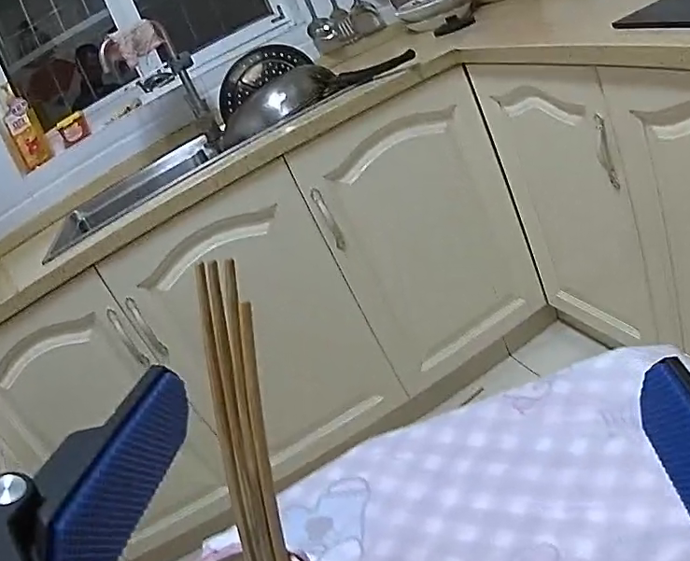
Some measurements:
<question>Less than 4000 mm from the camera: is that where the spot at (288, 22) is?</question>
<answer>Yes.</answer>
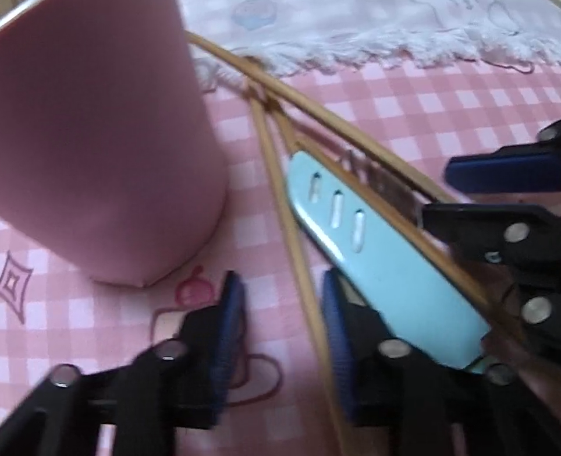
<question>Less than 230 mm from the camera: is that where the spot at (386, 230) is?</question>
<answer>Yes.</answer>
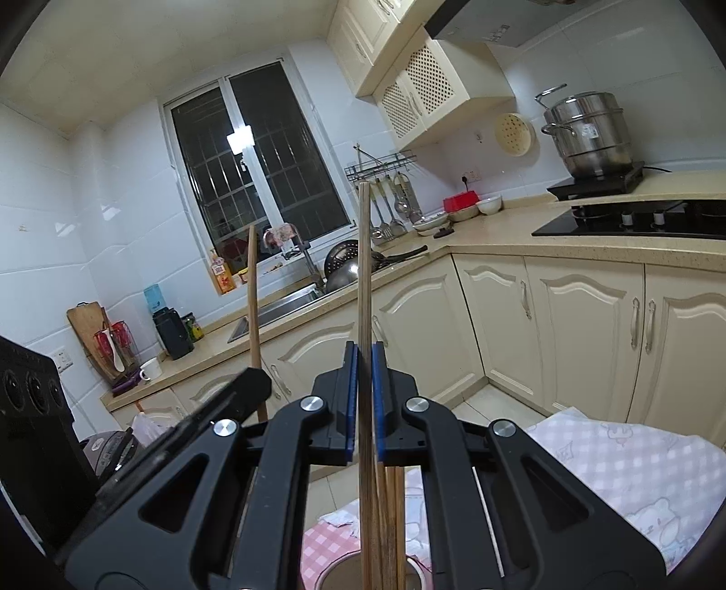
<question>Less than 780 mm from the camera: is that where the spot at (600, 243) is?</question>
<answer>Yes.</answer>
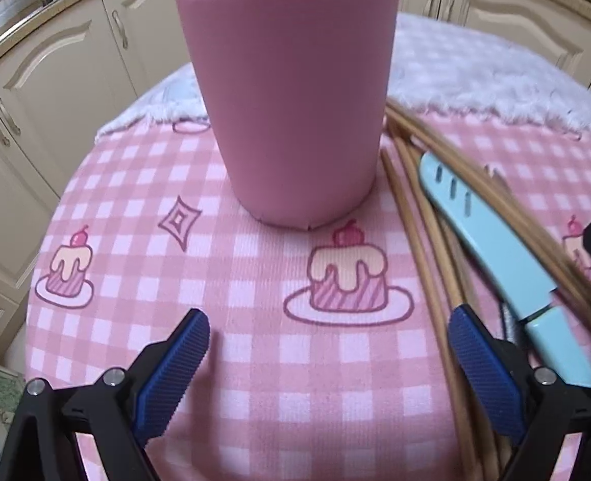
<question>Less than 100 mm from the camera: is that where the spot at (561, 109) is?</question>
<answer>No.</answer>
